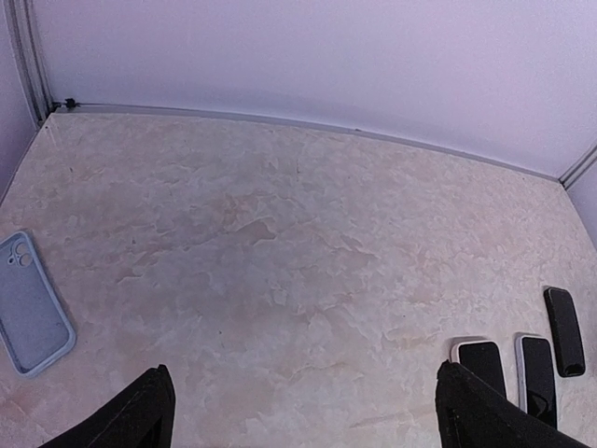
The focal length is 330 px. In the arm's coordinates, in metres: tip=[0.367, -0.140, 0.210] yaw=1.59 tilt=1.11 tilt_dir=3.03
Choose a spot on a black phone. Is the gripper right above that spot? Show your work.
Black phone: pixel (534, 349)
Going straight down, the gripper lands at: (245, 416)
Offset right in the image: about 0.375 m
Offset up in the image: about 0.050 m
Image right, in the arm's axes = (cos(yaw), sin(yaw)) = (cos(1.59), sin(1.59)) = (-0.019, 1.000)
Image up, in the arm's axes = (-sin(yaw), cos(yaw)) = (-1.000, -0.019)
Move = offset right * image right + offset up * image up = 0.375 * (-0.019, 1.000) + 0.050 * (-1.000, -0.019) = (-0.057, 0.374) m
New position = tip + move = (0.367, -0.140) + (-0.057, 0.374) = (0.310, 0.234) m
Distance to move = sqrt((-0.057)^2 + 0.374^2) = 0.378 m
Lined up (within 0.02 m)? 0.378 >= 0.02, so no
